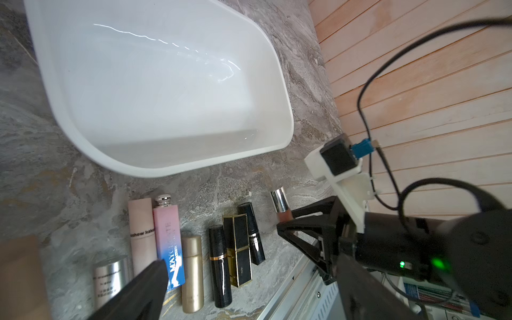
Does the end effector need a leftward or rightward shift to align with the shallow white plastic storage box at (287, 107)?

That's right.

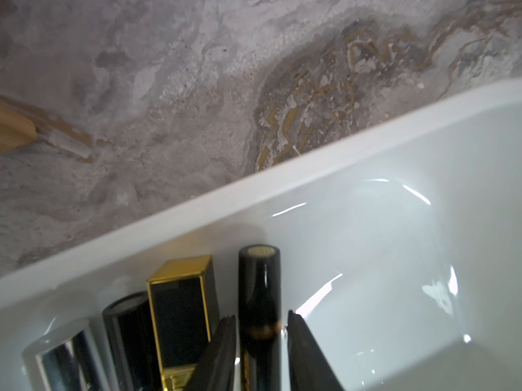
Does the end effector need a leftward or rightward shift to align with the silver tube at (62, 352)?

That's left.

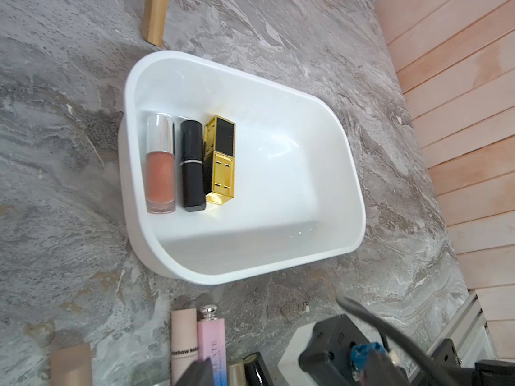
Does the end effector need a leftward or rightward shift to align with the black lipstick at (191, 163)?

That's left.

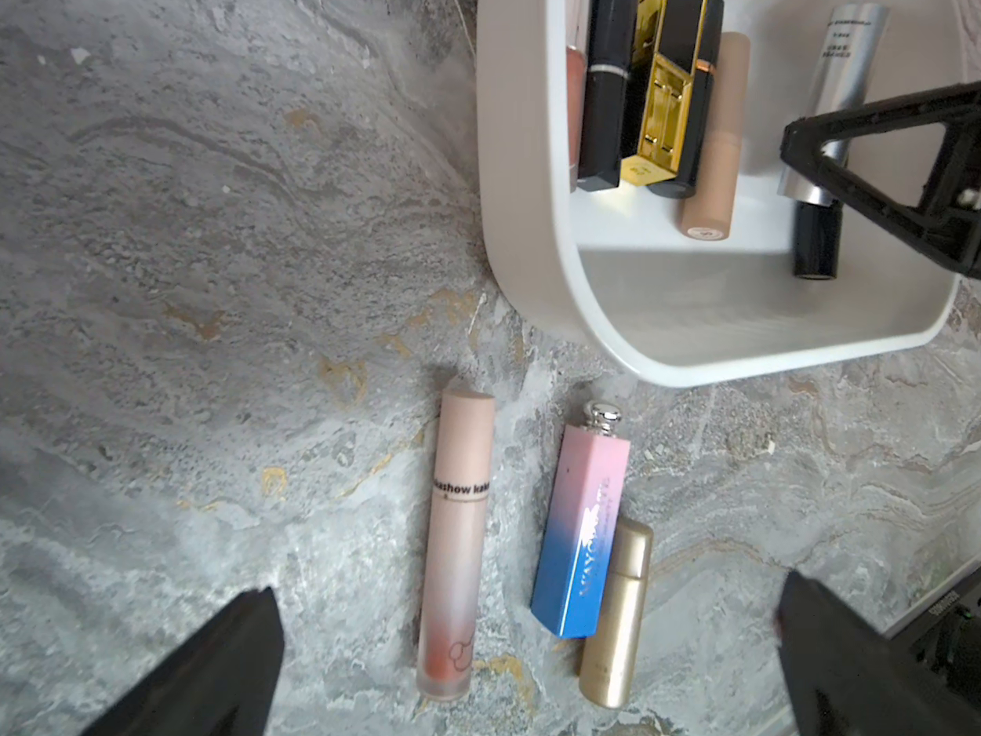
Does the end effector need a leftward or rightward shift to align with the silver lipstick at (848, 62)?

That's right.

